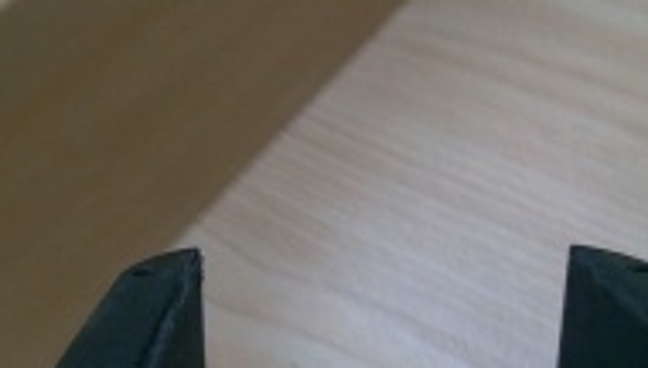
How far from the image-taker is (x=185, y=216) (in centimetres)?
17.2

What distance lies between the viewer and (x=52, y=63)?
0.412 ft

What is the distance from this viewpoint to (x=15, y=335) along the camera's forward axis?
14.1 centimetres

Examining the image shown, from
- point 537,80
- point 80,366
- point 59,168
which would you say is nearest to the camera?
point 80,366

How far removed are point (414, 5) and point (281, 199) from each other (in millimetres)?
78

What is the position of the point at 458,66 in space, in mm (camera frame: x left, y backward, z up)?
(-36, -202, 31)

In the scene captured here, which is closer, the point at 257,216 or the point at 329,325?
the point at 329,325

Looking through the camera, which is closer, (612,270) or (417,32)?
(612,270)

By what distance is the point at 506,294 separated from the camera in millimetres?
155

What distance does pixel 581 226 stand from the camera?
6.47 inches

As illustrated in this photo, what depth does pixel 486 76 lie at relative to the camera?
0.650 ft

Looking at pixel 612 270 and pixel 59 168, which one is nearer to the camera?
pixel 612 270

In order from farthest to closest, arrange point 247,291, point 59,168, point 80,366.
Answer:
1. point 247,291
2. point 59,168
3. point 80,366

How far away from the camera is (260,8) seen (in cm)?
16.6

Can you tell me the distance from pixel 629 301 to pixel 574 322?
12mm

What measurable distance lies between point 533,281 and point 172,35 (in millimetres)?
89

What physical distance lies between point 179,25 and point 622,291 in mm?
99

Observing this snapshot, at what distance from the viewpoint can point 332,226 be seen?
172 mm

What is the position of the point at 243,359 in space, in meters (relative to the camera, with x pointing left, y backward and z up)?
(0.017, -0.152, -0.037)

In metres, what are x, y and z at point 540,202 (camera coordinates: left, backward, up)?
(-0.049, -0.170, -0.005)

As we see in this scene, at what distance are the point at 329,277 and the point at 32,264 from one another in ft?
0.201

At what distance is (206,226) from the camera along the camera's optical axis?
17.5 cm
